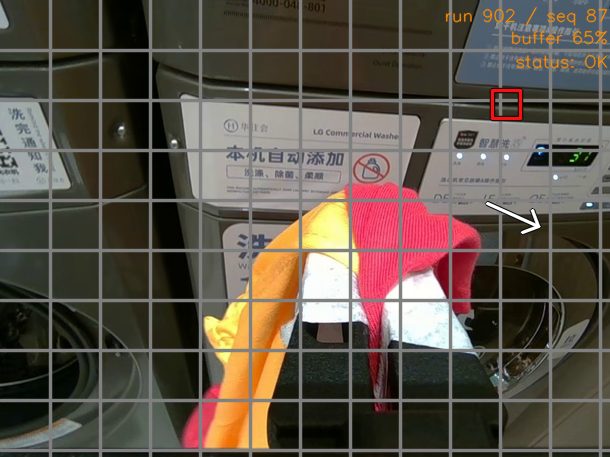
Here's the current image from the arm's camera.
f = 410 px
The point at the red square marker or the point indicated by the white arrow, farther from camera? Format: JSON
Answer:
{"estimate": "point indicated by the white arrow"}
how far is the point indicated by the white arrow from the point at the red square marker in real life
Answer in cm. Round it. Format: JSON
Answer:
{"estimate_cm": 16}
